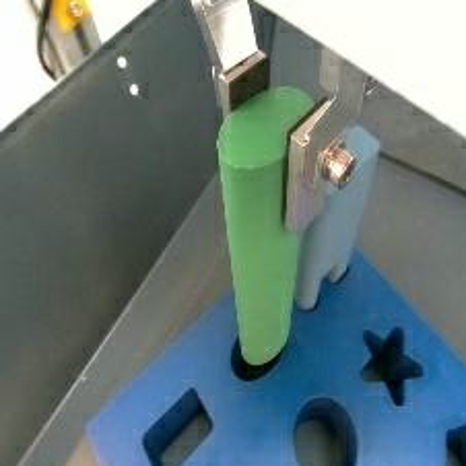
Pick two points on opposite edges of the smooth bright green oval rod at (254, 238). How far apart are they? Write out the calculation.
Actual size ~ 14.3 cm
Opposite edges: (243, 354), (268, 92)
Apparent size = sqrt((268 - 243)**2 + (354 - 92)**2) = 263 px
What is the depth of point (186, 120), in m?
0.342
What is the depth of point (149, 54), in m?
0.291
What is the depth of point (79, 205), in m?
0.261
